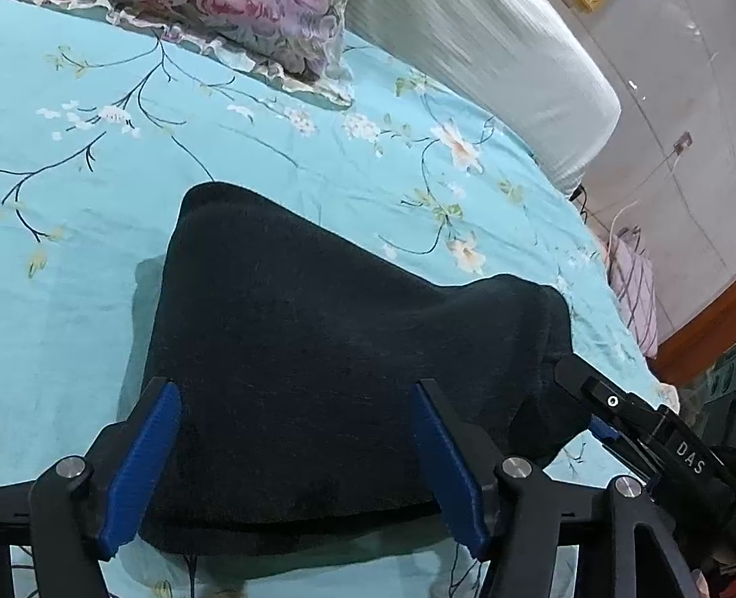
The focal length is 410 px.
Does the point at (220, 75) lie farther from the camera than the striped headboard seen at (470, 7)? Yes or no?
No

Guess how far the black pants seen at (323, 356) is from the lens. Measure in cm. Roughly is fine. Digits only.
15

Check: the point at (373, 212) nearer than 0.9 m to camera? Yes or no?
Yes

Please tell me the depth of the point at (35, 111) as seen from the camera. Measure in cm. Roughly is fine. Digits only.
19

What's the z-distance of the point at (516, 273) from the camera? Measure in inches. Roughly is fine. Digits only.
19

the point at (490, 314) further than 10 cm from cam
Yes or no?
Yes

